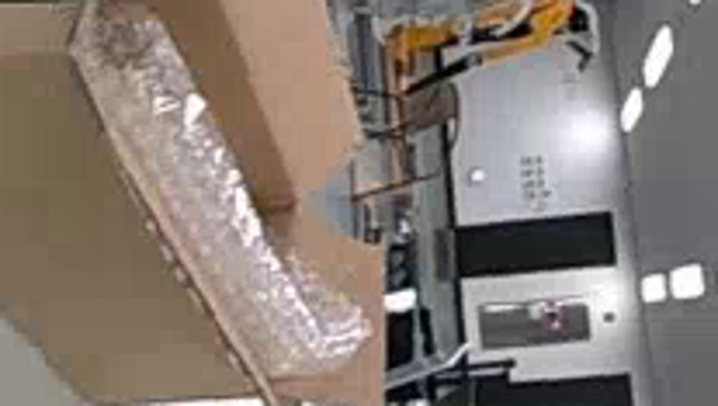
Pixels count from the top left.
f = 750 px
If you measured straight from point (594, 189) to point (372, 196) with a ruler, what would you get?
Answer: About 3.96 meters
If you measured straight from point (580, 286) to point (473, 296) with a ruler, what would you get?
Answer: About 1.28 meters
If you measured straight from point (549, 345) to point (563, 303) with a ruler, what would you get?
Answer: About 0.53 meters
i need the depth for point (594, 189)
Answer: About 8.31 meters
Out of point (580, 286) and point (372, 196), which one is the farther away?
Answer: Point (580, 286)
